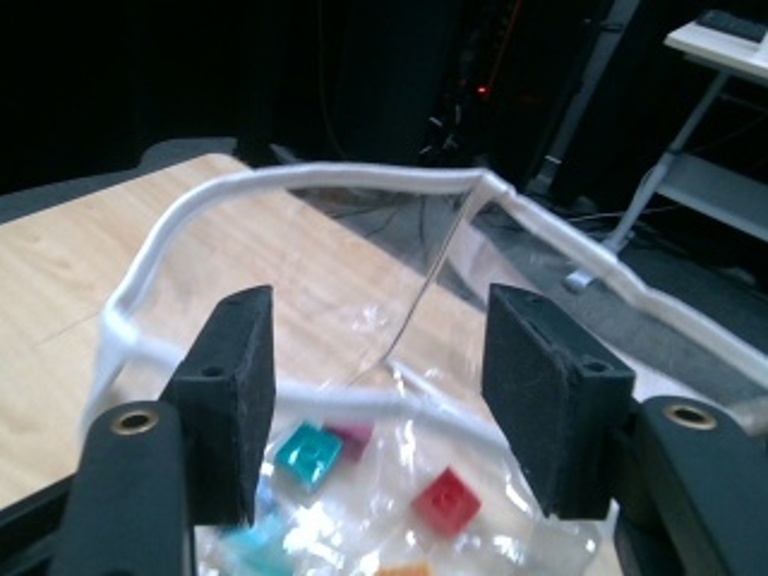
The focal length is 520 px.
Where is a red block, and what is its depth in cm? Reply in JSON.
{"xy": [445, 505], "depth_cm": 31.9}
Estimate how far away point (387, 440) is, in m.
0.37
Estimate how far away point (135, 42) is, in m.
1.26
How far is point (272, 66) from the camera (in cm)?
150.4
